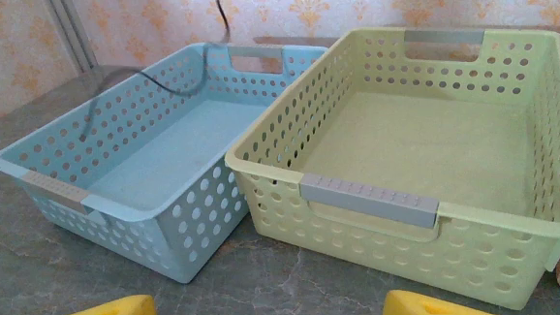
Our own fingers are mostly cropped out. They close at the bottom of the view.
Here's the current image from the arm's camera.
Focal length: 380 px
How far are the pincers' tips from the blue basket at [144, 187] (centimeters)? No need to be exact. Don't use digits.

thirty-three centimetres

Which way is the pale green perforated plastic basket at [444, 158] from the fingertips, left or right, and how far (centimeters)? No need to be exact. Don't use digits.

right by seventeen centimetres

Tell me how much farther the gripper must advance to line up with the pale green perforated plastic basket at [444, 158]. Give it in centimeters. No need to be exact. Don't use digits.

twenty-six centimetres

